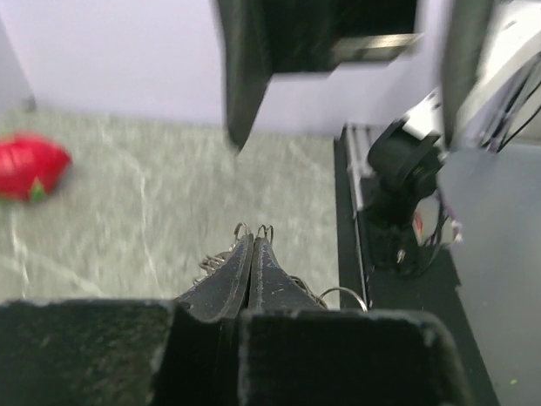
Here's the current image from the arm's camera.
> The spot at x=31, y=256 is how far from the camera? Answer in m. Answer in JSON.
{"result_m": 0.441}
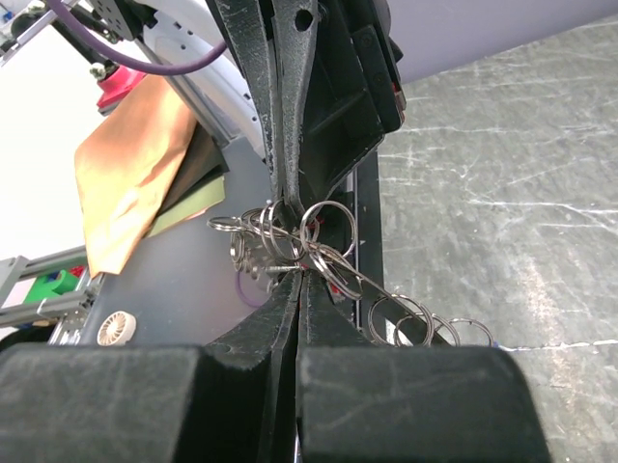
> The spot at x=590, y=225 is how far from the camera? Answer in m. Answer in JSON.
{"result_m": 0.409}
